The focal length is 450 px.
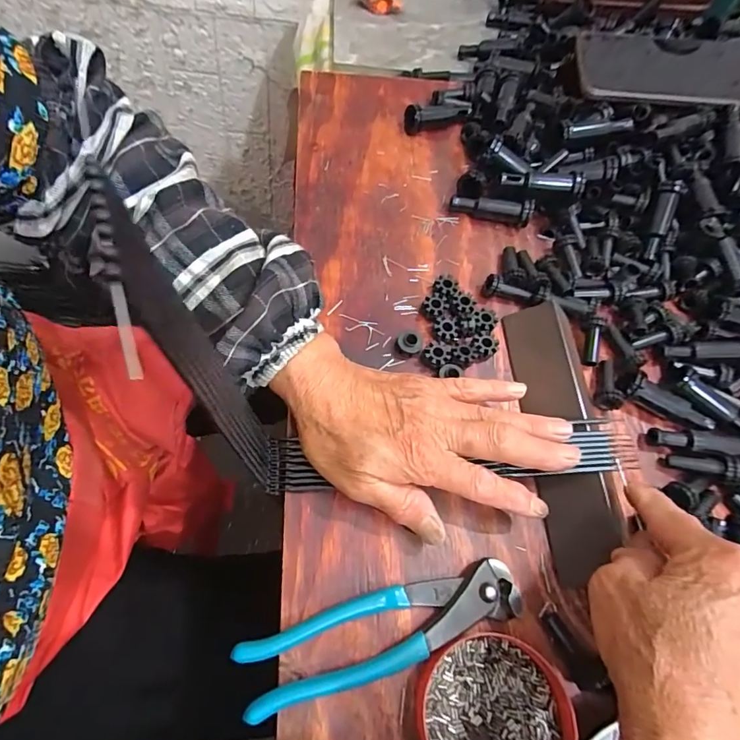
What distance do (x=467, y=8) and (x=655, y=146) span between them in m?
0.322

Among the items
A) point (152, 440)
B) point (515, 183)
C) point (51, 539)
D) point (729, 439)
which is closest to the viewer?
point (51, 539)

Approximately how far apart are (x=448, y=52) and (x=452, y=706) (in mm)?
614

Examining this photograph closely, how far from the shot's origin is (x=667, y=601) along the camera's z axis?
20.8cm

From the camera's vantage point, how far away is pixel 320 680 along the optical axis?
238 mm

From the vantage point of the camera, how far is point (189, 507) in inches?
21.15

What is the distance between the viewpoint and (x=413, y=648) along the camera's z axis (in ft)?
0.823

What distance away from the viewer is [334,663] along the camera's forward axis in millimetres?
250

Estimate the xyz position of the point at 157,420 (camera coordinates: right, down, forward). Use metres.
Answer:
(-0.233, 0.055, 0.463)

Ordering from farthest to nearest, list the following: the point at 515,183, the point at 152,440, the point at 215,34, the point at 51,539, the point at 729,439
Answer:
the point at 215,34
the point at 152,440
the point at 515,183
the point at 729,439
the point at 51,539

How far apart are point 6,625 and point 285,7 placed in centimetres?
75.0

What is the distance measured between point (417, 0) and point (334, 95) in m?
0.241

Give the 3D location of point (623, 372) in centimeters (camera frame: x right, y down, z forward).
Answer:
(18.1, 0.3, 35.6)

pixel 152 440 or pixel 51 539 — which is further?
pixel 152 440

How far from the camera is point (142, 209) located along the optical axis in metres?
0.233

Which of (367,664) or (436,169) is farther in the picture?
(436,169)

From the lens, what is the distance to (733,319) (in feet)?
1.286

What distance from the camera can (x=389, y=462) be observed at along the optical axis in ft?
0.844

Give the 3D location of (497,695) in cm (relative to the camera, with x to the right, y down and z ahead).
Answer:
(6.8, 17.9, 25.6)

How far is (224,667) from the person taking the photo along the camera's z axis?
35.5 centimetres

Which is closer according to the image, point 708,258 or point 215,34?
point 708,258

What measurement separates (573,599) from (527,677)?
5.6 centimetres
